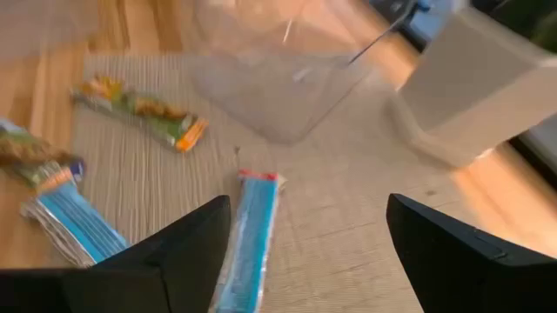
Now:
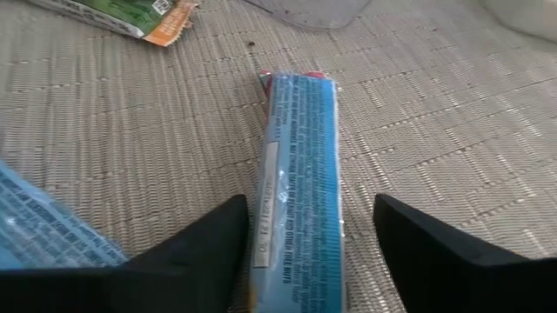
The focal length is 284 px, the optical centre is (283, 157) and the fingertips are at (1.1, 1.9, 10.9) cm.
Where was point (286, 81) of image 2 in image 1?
[251, 183]
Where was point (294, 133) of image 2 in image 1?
[248, 219]
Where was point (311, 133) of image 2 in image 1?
[257, 220]
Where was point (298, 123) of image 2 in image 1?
[252, 212]
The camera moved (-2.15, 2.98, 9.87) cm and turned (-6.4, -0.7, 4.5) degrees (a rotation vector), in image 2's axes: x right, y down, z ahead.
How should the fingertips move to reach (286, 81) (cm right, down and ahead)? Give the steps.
Match in image 1: (251, 183)
Lens distortion: small
Corrected for the turn = (251, 183) rotated by (6.4, 0.7, -4.5) degrees = (256, 154)
Shift in y = 154 − 81 = 73 px
Pixels from centre = 154 − 157 = -3 px
Depth = (focal length × move down − pixels from centre × move ahead) ÷ shift = (284 × 2.98 − (-3) × 9.87) ÷ 73 = (846.32 − (-29.61)) ÷ 73 = 875.93 ÷ 73 = 12.0 cm
Right of the camera = (x − centre x) × depth ÷ focal length = (286 − 283) × 12.0 ÷ 284 = 0.1 cm
Down from the camera = (y − centre y) × depth ÷ focal length = (81 − 157) × 12.0 ÷ 284 = -3.2 cm
From the fingertips = (right, down, depth) − fingertips = (0.1, -3.2, 12.0) − (1.1, 1.9, 10.9) = (-1.0, -5.1, 1.1) cm
Is that point where the fingertips would close? no
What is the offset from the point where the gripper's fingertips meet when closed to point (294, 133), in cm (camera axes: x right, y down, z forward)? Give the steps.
Match in image 1: (248, 219)
Lens distortion: small
Corrected for the turn = (248, 219) rotated by (6.4, 0.7, -4.5) degrees = (256, 189)
Shift in y = 189 − 133 = 56 px
Pixels from centre = 189 − 157 = 32 px
Depth = (focal length × move down − pixels from centre × move ahead) ÷ shift = (284 × 2.98 − 32 × 9.87) ÷ 56 = (846.32 − 315.84) ÷ 56 = 530.48 ÷ 56 = 9.5 cm
Right of the camera = (x − centre x) × depth ÷ focal length = (294 − 283) × 9.5 ÷ 284 = 0.4 cm
Down from the camera = (y − centre y) × depth ÷ focal length = (133 − 157) × 9.5 ÷ 284 = -0.8 cm
From the fingertips = (right, down, depth) − fingertips = (0.4, -0.8, 9.5) − (1.1, 1.9, 10.9) = (-0.7, -2.7, -1.4) cm
Is that point where the fingertips would close? no
